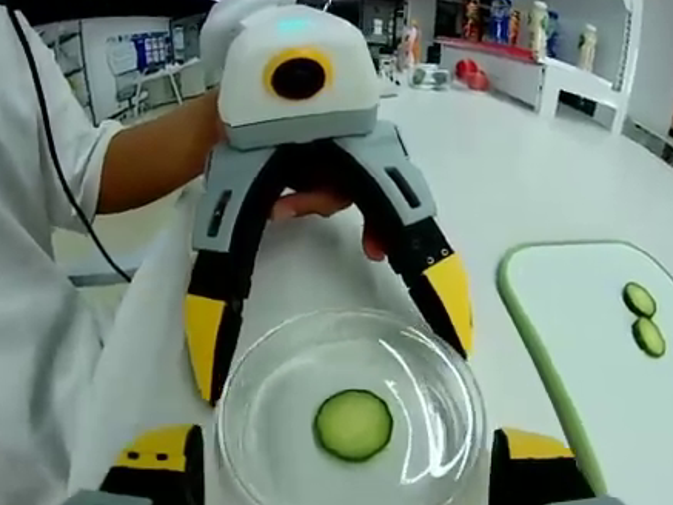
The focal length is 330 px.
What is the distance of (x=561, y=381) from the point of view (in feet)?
0.411

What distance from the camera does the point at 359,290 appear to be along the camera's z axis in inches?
7.52

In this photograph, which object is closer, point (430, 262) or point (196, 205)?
point (430, 262)

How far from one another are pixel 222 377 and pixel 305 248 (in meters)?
0.113

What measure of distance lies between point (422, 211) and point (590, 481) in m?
0.157

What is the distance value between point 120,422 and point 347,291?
5.84 inches

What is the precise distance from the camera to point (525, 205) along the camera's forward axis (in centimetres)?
27.4

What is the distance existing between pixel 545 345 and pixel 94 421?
0.806ft

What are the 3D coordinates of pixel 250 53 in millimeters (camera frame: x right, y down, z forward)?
(-36, -82, 111)

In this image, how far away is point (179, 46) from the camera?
5.230 m

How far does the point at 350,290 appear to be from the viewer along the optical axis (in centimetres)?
19.1

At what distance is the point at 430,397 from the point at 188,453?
4.13 inches

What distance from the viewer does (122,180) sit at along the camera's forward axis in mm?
253

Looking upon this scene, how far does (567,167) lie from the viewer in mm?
374

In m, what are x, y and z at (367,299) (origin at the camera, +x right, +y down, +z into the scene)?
(0.018, 0.027, 0.185)

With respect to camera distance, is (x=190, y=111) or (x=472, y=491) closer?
(x=472, y=491)

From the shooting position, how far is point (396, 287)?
0.192 metres

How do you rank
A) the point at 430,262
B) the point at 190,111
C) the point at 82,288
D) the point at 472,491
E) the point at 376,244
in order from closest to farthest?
the point at 472,491 < the point at 430,262 < the point at 376,244 < the point at 190,111 < the point at 82,288

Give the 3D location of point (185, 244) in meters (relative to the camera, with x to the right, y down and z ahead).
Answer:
(-0.119, -0.008, 0.236)

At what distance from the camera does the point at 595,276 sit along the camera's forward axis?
18.4 centimetres

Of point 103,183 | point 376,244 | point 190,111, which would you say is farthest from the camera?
point 103,183

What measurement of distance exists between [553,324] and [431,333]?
0.247ft

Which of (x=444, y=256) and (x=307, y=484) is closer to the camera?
(x=307, y=484)
